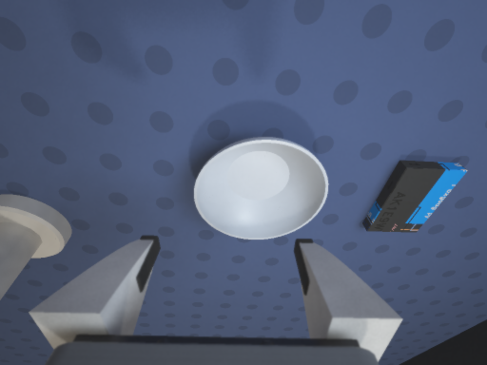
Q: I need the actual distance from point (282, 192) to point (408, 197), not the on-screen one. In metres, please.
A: 0.14 metres
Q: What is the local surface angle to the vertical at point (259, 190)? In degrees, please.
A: 90 deg
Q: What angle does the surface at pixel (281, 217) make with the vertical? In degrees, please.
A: 42 deg
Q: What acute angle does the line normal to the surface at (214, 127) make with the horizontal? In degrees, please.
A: 90 deg
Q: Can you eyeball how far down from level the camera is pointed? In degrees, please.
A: 50 deg
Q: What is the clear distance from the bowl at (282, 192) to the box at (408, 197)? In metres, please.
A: 0.08 metres
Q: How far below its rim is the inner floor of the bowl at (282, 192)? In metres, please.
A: 0.03 metres
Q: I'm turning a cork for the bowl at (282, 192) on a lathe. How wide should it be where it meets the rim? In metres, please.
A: 0.12 metres
